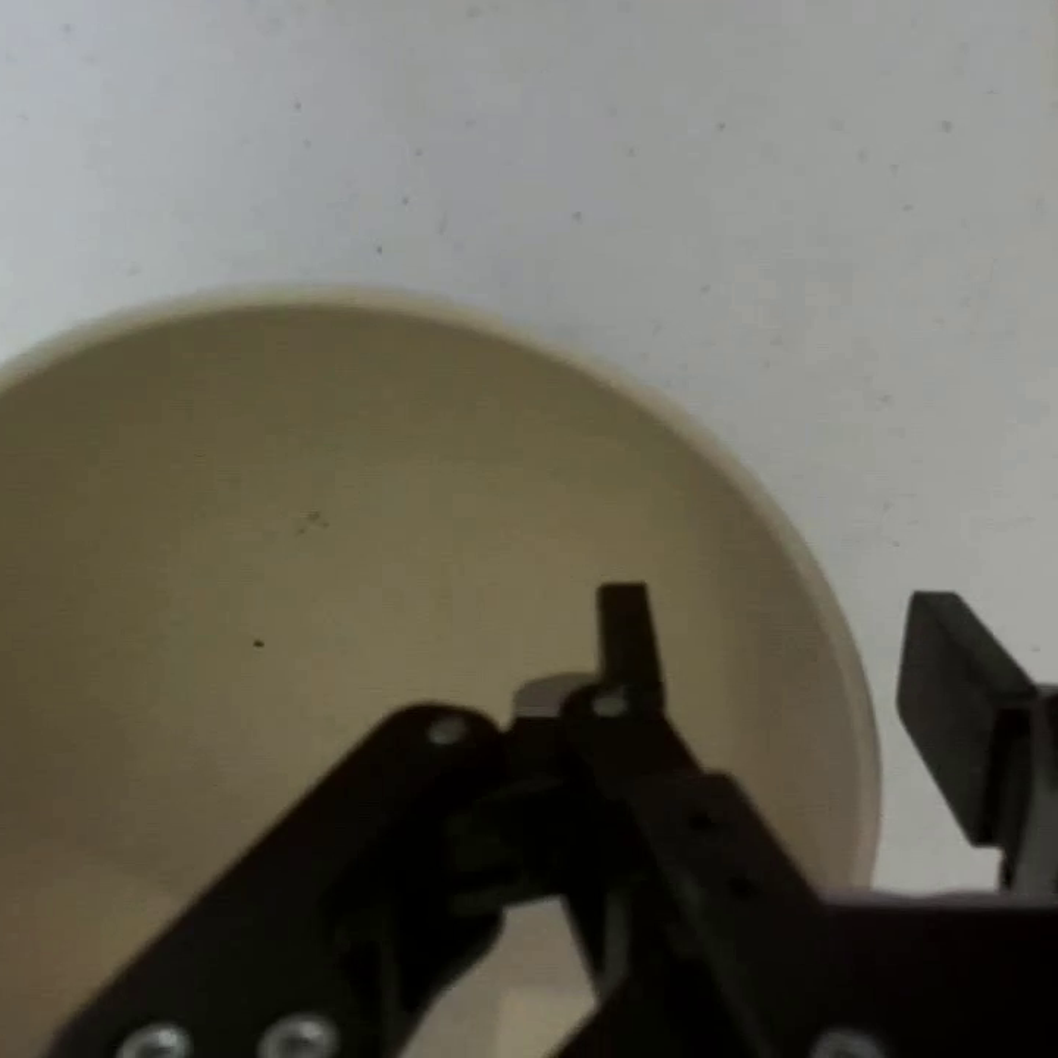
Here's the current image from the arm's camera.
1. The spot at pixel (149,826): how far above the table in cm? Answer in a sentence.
It's 2.1cm up.
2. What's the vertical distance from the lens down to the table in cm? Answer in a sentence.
The camera is at 20.4cm.
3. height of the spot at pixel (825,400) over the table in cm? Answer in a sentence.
It's 0.0cm up.
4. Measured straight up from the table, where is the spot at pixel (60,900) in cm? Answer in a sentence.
It's 3.7cm up.
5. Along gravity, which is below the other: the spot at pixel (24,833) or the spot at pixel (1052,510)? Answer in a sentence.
The spot at pixel (1052,510) is lower.
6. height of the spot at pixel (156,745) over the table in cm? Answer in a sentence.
Its height is 1.7cm.
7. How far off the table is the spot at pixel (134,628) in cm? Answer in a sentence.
It's 1.9cm up.
